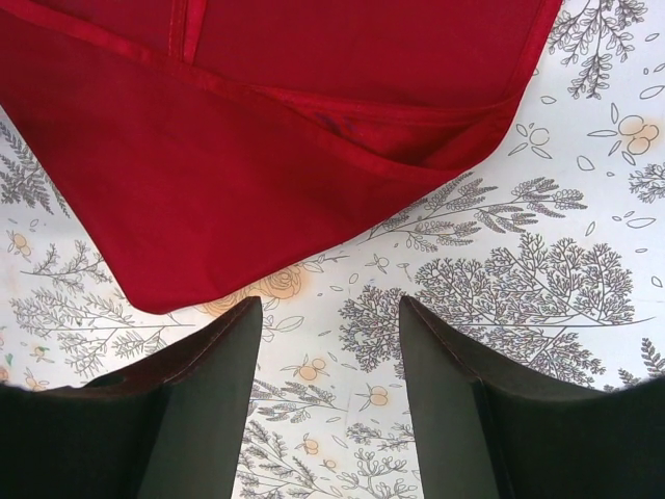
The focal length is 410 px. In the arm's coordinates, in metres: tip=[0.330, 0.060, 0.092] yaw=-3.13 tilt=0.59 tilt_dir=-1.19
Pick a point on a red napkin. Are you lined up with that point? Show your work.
Red napkin: at (222, 139)
Where the gripper would land: (366, 243)
Error right in the image ~ -0.077 m
Error up in the image ~ 0.054 m
Image right, in the arm's axes = (cos(yaw), sin(yaw)) = (cos(-3.13), sin(-3.13)) = (-1.000, -0.012)
Image up, in the arm's axes = (-sin(yaw), cos(yaw)) = (0.012, -1.000)
Move = error right * image right + error up * image up = -0.077 * (-1.000, -0.012) + 0.054 * (0.012, -1.000) = (0.078, -0.053) m
New position = tip + move = (0.330, 0.060) + (0.078, -0.053) = (0.408, 0.007) m
Length of the move = sqrt(0.078**2 + (-0.053)**2) = 0.094 m
Lined up (within 0.02 m)? 0.094 >= 0.02, so no
